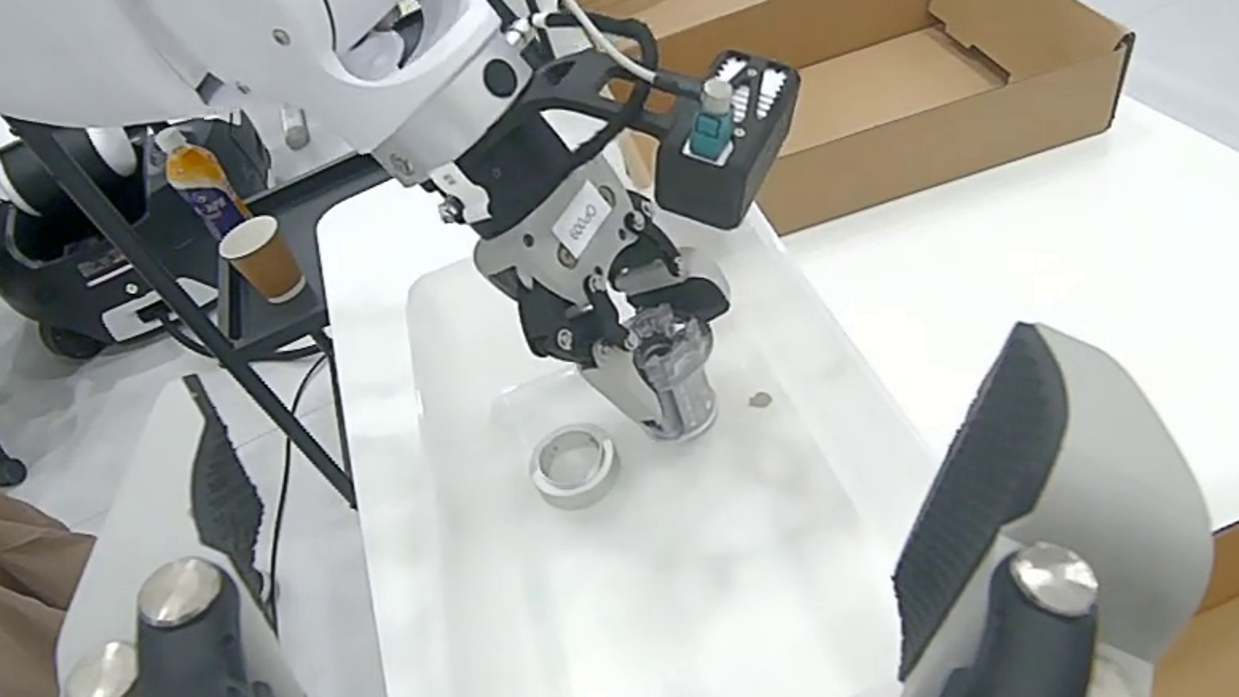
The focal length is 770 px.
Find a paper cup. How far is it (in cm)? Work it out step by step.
Location: (257, 248)
Opposite edges: (242, 223), (282, 302)
Size in pixels = sqrt((282 - 242)^2 + (302 - 223)^2) = 89 px
True size: about 12.4 cm
Distance from the camera = focal length * true size / size in pixels = 770 * 12.4 / 89 = 107.3 cm
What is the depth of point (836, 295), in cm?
46.3
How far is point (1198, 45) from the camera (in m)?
1.43
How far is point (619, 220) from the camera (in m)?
0.36
